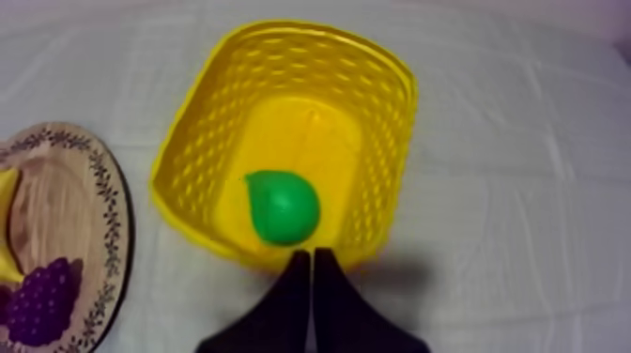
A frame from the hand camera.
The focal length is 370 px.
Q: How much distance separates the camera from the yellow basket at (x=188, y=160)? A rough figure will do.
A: In camera coordinates, the yellow basket at (x=188, y=160) has a depth of 0.30 m.
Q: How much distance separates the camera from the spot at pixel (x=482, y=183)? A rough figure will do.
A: In camera coordinates, the spot at pixel (x=482, y=183) has a depth of 0.38 m.
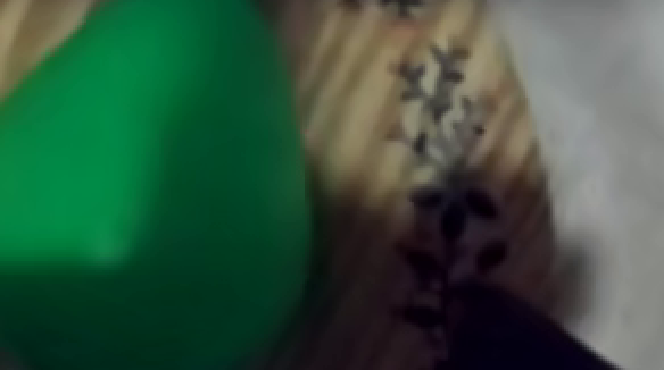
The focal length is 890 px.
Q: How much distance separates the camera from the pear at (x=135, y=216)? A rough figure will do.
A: In camera coordinates, the pear at (x=135, y=216) has a depth of 0.13 m.
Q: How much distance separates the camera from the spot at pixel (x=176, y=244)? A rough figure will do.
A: In camera coordinates, the spot at pixel (x=176, y=244) has a depth of 0.14 m.
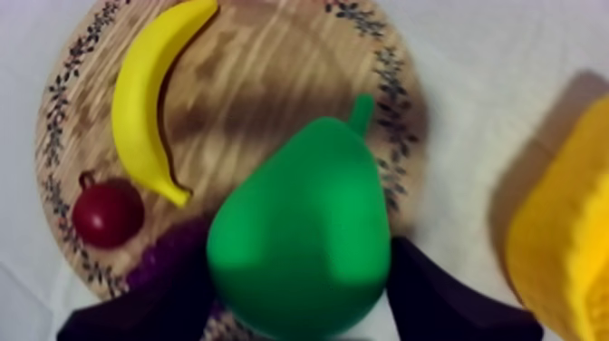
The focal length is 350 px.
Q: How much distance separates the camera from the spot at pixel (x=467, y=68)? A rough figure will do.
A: In camera coordinates, the spot at pixel (x=467, y=68) has a depth of 0.24 m.
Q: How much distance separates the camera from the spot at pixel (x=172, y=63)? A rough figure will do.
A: In camera coordinates, the spot at pixel (x=172, y=63) has a depth of 0.23 m.
